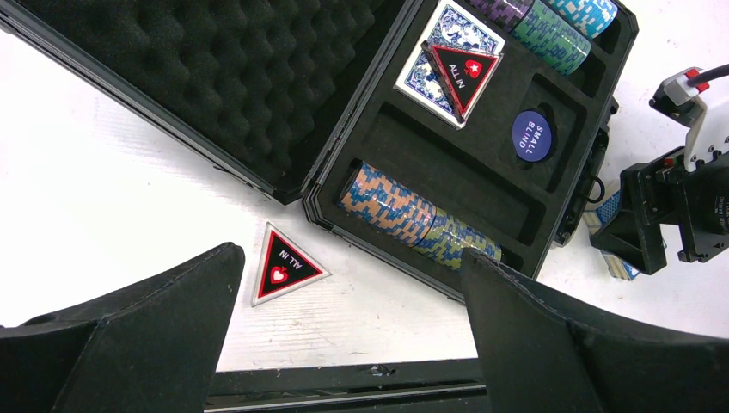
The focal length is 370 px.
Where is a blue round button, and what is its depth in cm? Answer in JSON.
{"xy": [530, 136], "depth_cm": 34.8}
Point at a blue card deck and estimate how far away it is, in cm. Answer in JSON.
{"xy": [447, 38], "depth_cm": 30.0}
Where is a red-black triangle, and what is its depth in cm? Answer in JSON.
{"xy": [462, 70], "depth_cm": 29.3}
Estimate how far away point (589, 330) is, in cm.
6.6
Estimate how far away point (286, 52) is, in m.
0.240
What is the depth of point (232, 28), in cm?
20.7
